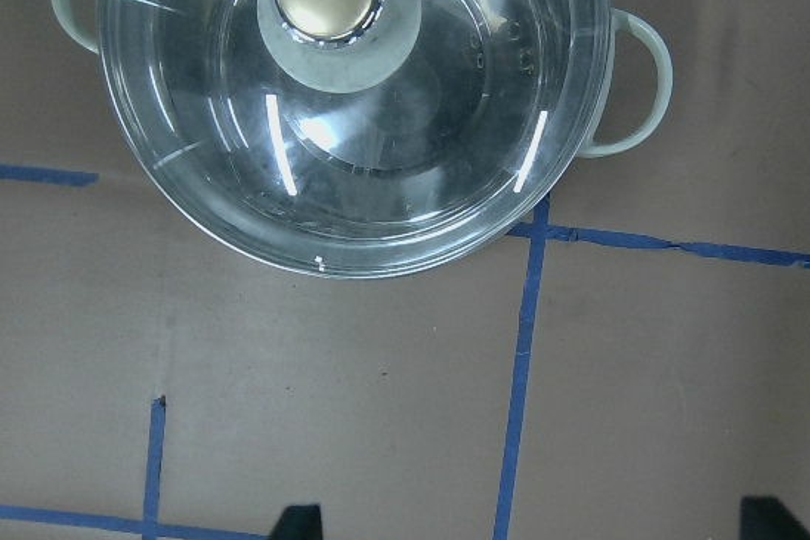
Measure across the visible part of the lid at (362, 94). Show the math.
Real size ≈ 23.3 cm
Edge pixels: (113, 94), (600, 94)
Apparent size = 600 - 113 = 487 px
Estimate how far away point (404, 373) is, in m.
0.473
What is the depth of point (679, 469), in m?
0.476
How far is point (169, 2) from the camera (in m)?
0.346
